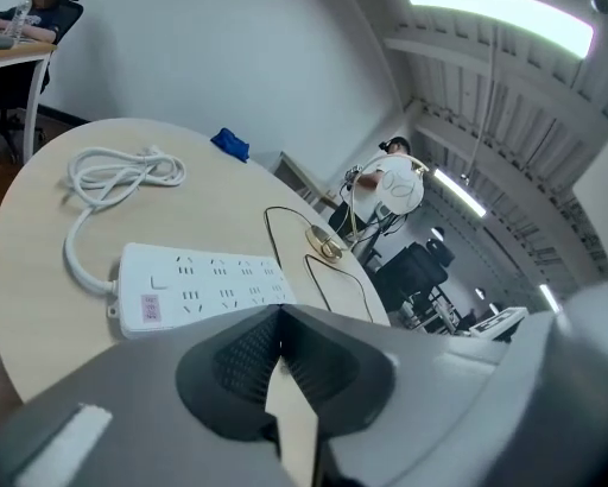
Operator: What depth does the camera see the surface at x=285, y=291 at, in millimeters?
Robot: 257mm
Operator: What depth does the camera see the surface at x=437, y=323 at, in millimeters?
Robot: 3053mm
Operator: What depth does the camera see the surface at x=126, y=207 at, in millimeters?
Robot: 162mm
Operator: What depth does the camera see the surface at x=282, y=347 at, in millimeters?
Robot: 106mm
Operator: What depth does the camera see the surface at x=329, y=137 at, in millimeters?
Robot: 2151mm
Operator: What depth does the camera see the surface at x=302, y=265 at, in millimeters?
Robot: 410mm
